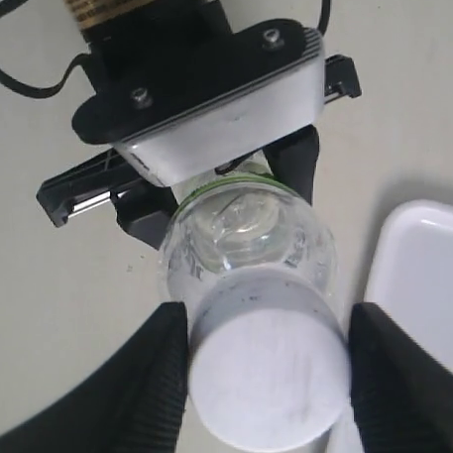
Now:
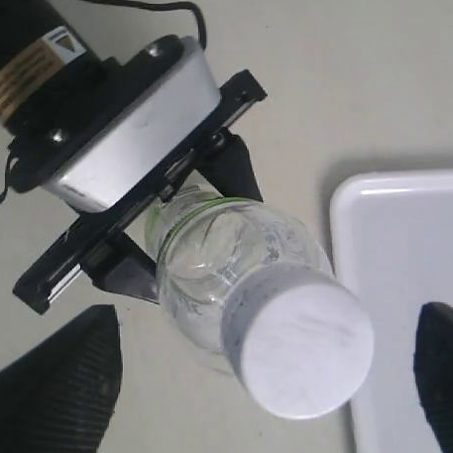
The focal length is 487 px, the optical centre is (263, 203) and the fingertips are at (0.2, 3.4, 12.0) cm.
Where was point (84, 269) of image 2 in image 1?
[113, 199]
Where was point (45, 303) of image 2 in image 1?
[63, 217]
